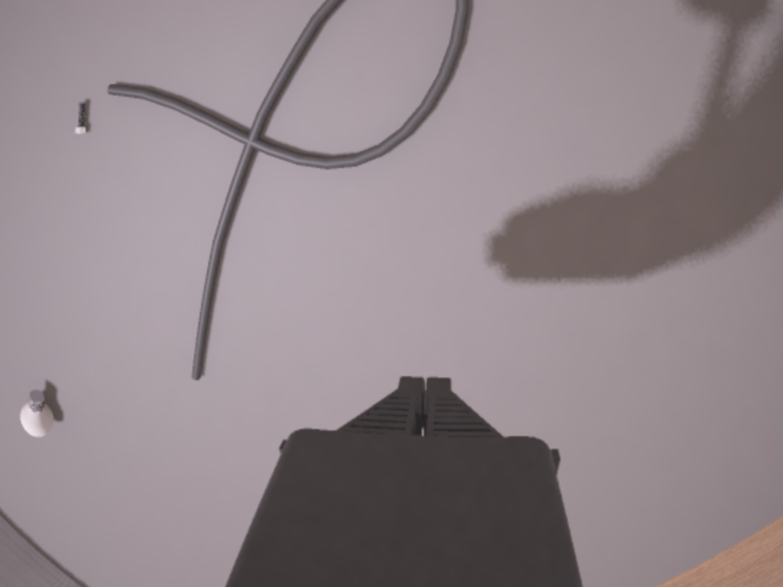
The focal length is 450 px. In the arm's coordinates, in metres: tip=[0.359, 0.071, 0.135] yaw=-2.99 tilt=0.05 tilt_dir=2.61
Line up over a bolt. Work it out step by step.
Bolt: pixel (82, 114)
Where the gripper would land: (428, 295)
Gap right in the picture ≈ -0.231 m
Gap up in the picture ≈ 0.126 m
Picture right, in the arm's axes = (cos(yaw), sin(yaw)) = (cos(-2.99), sin(-2.99)) = (-0.989, -0.151)
Picture up, in the arm's axes = (-sin(yaw), cos(yaw)) = (0.151, -0.989)
Move = gap right × picture right + gap up × picture up = -0.231 × (-0.989, -0.151) + 0.126 × (0.151, -0.989) = (0.247, -0.090) m
New position = tip + move = (0.359, 0.071) + (0.247, -0.090) = (0.606, -0.019) m
Distance to move = √(0.247² + (-0.090)²) = 0.263 m
Lined up already (within 0.02 m)? 0.263 ≥ 0.02, so no
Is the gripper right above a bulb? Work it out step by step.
Bulb: pixel (36, 415)
Where the gripper would land: (428, 295)
Gap right in the picture ≈ -0.382 m
Gap up in the picture ≈ -0.131 m
Picture right, in the arm's axes = (cos(yaw), sin(yaw)) = (cos(-2.99), sin(-2.99)) = (-0.989, -0.151)
Picture up, in the arm's axes = (-sin(yaw), cos(yaw)) = (0.151, -0.989)
Move = gap right × picture right + gap up × picture up = -0.382 × (-0.989, -0.151) + (-0.131) × (0.151, -0.989) = (0.358, 0.187) m
New position = tip + move = (0.359, 0.071) + (0.358, 0.187) = (0.717, 0.258) m
Distance to move = √(0.358² + 0.187²) = 0.404 m
Lined up (within 0.02 m)? 0.404 ≥ 0.02, so no
